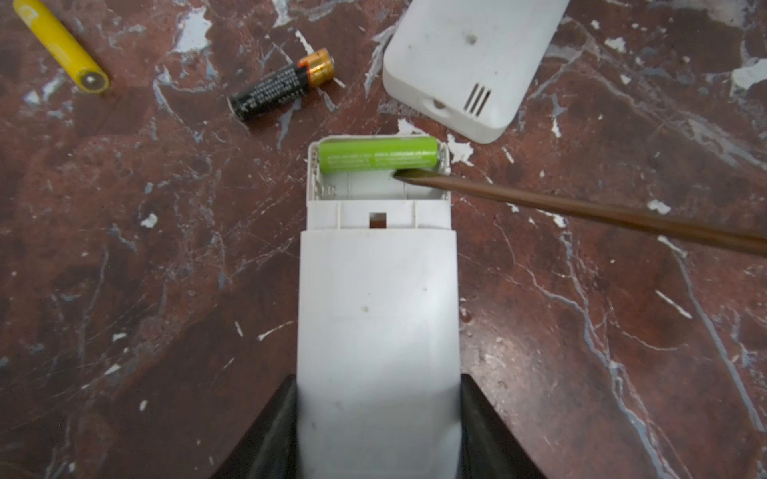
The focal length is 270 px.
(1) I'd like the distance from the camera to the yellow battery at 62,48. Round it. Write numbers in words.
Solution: eleven centimetres
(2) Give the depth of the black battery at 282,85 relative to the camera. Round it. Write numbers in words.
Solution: ten centimetres
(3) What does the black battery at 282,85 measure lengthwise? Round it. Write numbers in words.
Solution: four centimetres
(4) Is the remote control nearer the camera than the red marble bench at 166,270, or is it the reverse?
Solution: the remote control
